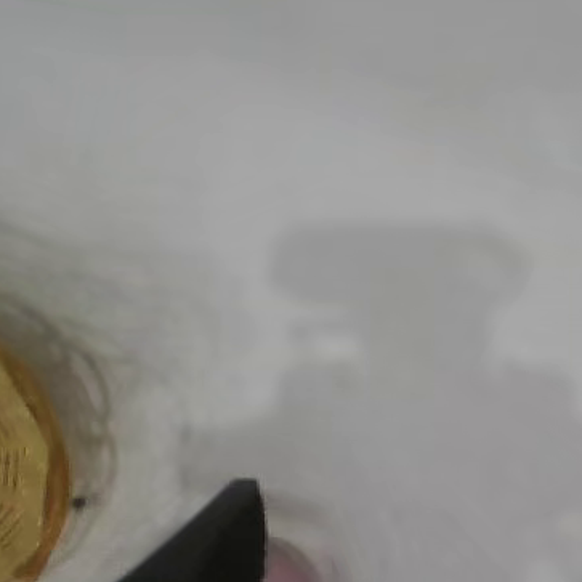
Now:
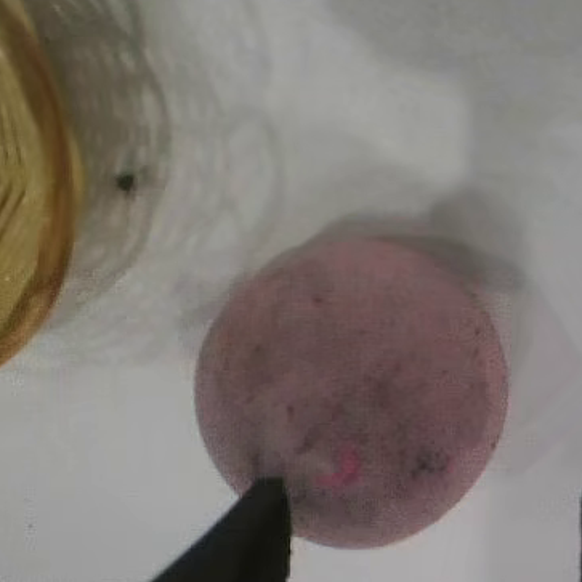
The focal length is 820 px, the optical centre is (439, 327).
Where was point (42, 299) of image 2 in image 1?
[22, 581]
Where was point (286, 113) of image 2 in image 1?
[195, 462]
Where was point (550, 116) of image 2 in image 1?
[358, 472]
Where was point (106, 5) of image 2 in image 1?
[88, 394]
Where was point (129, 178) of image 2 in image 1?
[81, 500]
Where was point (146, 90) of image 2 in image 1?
[105, 446]
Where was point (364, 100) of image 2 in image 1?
[246, 457]
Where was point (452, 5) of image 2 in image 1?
[304, 407]
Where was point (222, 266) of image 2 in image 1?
[135, 561]
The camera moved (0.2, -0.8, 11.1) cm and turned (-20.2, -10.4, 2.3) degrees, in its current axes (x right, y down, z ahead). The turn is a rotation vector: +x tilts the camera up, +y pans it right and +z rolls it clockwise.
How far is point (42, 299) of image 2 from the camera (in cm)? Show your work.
In image 1: (22, 581)
Lens distortion: small
Without the rotation = (22, 581) rotated by (20.2, 10.4, -2.3) degrees = (214, 289)
Parallax in x = 214 − 42 = 172 px
Pixels from centre = 214 − 439 = -225 px
Depth = (focal length × move right − pixels from centre × move ahead) ÷ parallax = (820 × 0.2 − (-225) × 11.1) ÷ 172 = (164 − (-2497.5)) ÷ 172 = 2661.5 ÷ 172 = 15.5 cm
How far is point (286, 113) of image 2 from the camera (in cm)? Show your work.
In image 1: (195, 462)
Lens distortion: small
Without the rotation = (195, 462) rotated by (20.2, 10.4, -2.3) degrees = (351, 176)
Parallax in x = 351 − 286 = 65 px
Pixels from centre = 351 − 439 = -88 px
Depth = (focal length × move right − pixels from centre × move ahead) ÷ parallax = (820 × 0.2 − (-88) × 11.1) ÷ 65 = (164 − (-976.8)) ÷ 65 = 1140.8 ÷ 65 = 17.6 cm
